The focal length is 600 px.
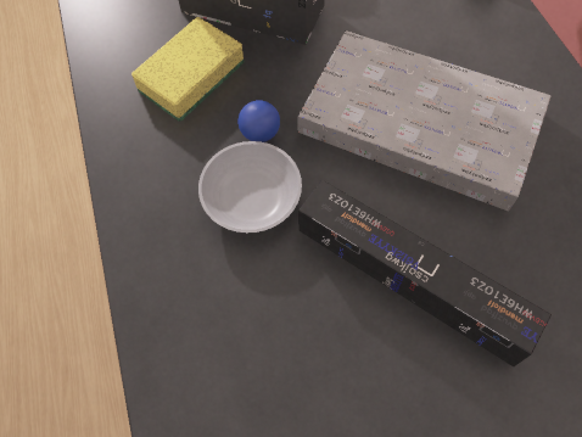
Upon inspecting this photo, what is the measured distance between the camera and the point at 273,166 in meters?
0.576

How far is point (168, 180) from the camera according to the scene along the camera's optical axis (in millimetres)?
583

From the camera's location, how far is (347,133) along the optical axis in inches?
22.35

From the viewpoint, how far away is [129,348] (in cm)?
51.4

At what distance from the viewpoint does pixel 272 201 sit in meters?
0.567

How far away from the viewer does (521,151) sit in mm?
556

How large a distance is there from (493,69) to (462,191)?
0.156 metres

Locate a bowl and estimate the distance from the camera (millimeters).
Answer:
[250, 186], 574 millimeters

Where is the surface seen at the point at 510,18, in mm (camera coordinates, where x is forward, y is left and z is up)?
(663, -243, 221)

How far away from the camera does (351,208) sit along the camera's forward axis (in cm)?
51.8

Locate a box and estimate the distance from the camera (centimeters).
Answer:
[426,118], 57.3 centimeters

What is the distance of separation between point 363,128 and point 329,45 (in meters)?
0.136

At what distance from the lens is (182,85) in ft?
1.948

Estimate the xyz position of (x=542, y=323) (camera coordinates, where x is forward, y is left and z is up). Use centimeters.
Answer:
(47.5, -18.9, -7.8)

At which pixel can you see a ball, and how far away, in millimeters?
(258,121), 565 millimeters
